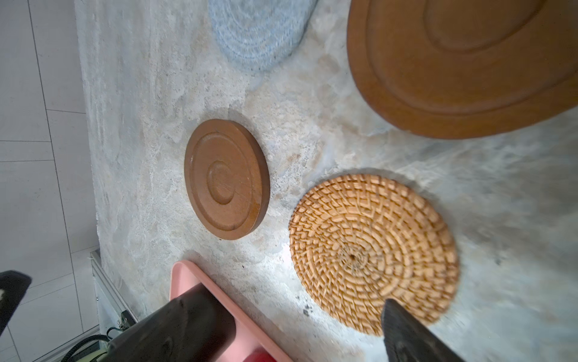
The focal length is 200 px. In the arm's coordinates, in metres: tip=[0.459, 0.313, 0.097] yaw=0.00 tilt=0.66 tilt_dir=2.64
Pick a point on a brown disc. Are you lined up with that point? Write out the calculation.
Brown disc: at (372, 244)
Spot straight below the gripper: (328, 254)
Error right in the picture ~ 0.029 m
Error up in the picture ~ 0.014 m
Picture right, in the arm's axes = (cos(yaw), sin(yaw)) = (cos(0.00), sin(0.00)) = (1.000, 0.000)
Picture up, in the arm's axes = (-sin(yaw), cos(yaw)) = (0.000, 1.000)
Move = error right * picture right + error up * picture up = 0.029 * (1.000, 0.000) + 0.014 * (0.000, 1.000) = (0.029, 0.014) m
Target = tip + move = (0.459, 0.313) + (0.029, 0.014) = (0.488, 0.327) m
Distance to move = sqrt(0.029**2 + 0.014**2) = 0.032 m
Lined up (within 0.02 m)? 0.032 >= 0.02, so no
